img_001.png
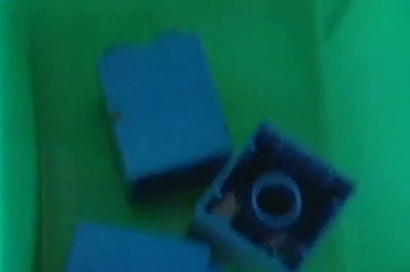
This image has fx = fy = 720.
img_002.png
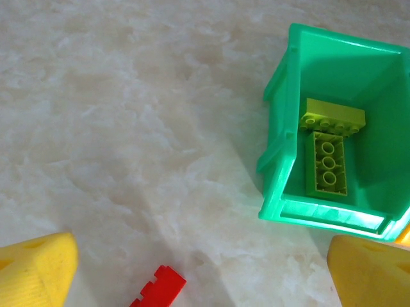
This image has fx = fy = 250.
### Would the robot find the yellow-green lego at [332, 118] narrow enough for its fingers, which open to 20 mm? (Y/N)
N.

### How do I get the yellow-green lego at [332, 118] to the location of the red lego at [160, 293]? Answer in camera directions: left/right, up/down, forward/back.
Left: 165 mm, down: 141 mm, back: 71 mm.

